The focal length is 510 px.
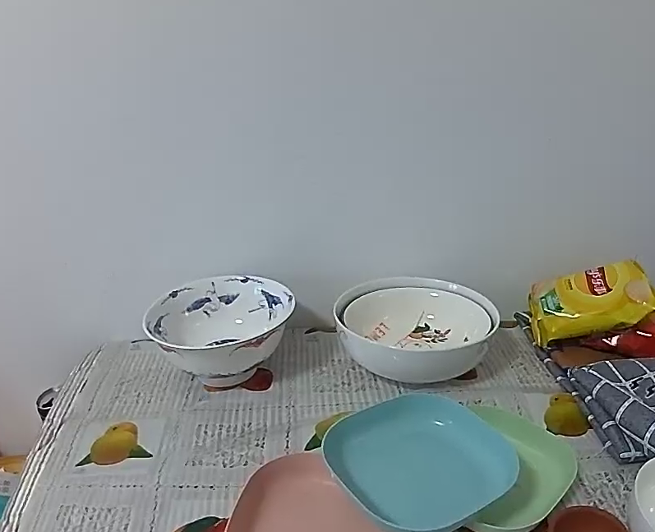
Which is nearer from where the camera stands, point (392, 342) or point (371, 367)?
point (371, 367)

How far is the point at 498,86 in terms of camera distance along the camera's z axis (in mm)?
611

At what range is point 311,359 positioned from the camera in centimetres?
61.3

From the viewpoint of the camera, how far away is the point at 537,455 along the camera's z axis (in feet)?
1.414

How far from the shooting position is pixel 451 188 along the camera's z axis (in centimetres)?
65.3

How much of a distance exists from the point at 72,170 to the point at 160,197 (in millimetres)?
134

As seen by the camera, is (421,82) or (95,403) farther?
(421,82)

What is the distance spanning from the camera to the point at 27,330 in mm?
672

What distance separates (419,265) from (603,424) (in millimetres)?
327

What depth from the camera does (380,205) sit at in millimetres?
657

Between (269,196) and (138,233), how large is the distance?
181mm

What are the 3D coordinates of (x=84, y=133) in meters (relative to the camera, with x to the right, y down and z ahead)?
(-0.318, -0.191, 0.599)

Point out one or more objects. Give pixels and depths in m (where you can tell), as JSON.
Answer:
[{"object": "blue plate", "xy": [422, 464], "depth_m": 0.386}, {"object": "green plate", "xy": [532, 473], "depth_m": 0.410}, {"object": "large white bowl", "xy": [415, 339]}, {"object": "blue-patterned bowl", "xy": [220, 335]}]

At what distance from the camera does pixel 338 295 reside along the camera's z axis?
690 mm

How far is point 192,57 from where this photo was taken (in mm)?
583

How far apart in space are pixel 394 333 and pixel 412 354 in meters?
0.139

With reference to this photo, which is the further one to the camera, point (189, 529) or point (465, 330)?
point (465, 330)

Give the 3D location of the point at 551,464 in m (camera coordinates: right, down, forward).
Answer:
(0.213, 0.182, 0.418)
